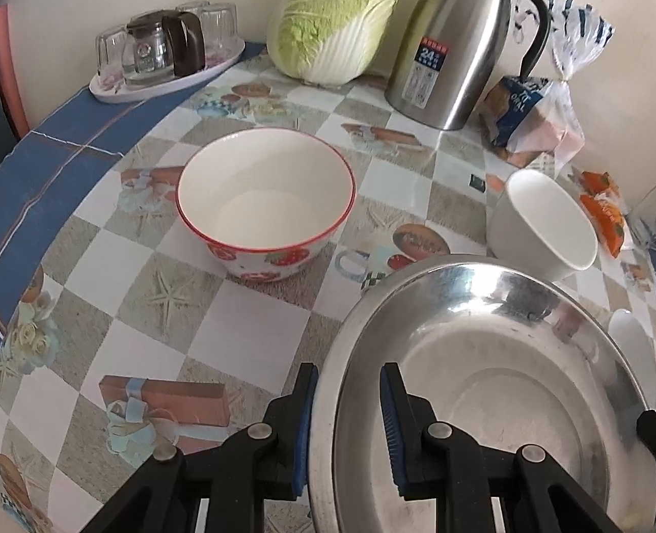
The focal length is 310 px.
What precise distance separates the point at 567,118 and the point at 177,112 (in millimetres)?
488

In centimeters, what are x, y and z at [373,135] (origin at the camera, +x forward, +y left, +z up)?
(33.5, -5.0, 15.1)

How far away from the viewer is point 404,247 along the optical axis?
254 mm

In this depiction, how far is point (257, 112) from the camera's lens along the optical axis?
330mm

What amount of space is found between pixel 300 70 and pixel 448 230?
27.8cm

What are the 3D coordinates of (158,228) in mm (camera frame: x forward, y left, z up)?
(229, 140, 33)

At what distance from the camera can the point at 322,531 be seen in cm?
6.4

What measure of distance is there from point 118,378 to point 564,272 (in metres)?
0.347

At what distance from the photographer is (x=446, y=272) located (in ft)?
0.503

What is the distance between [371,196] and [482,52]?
25.0 centimetres

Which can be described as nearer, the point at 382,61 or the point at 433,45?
the point at 433,45

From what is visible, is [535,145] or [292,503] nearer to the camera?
[292,503]

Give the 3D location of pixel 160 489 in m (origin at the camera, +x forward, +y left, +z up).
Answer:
(0.050, 0.039, -0.049)

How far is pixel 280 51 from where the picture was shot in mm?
324

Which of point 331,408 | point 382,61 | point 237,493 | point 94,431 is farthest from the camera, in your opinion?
point 382,61

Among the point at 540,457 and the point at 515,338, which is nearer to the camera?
the point at 540,457

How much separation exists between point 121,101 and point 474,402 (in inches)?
20.50

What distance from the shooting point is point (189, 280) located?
210mm

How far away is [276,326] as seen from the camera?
0.203m

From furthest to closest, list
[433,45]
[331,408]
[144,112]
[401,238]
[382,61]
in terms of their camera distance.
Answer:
[382,61], [144,112], [433,45], [401,238], [331,408]

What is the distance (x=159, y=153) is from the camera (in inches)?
10.84

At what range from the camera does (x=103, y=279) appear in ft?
0.650

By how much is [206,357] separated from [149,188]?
0.171 meters
